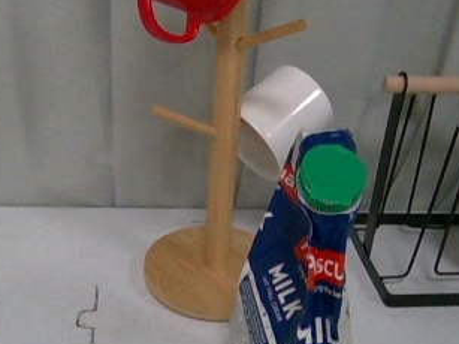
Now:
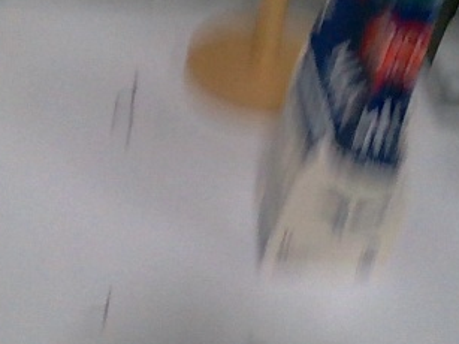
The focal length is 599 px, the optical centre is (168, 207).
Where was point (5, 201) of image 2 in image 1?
out of view
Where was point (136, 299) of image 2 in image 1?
out of view
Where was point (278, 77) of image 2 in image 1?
[230, 287]
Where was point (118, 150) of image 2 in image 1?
out of view
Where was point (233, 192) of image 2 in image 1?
out of view
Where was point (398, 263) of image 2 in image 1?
out of view
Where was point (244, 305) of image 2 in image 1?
out of view
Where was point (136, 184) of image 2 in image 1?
out of view
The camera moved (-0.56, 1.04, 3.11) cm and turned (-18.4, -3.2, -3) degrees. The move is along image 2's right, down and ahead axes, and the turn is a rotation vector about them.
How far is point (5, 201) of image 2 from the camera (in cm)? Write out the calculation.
Same point in image 1: out of view, so can't triangulate
Depth by eye ≈ 40.1 cm
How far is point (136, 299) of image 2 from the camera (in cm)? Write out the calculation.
Same point in image 1: out of view, so can't triangulate
Depth by eye ≈ 35.1 cm
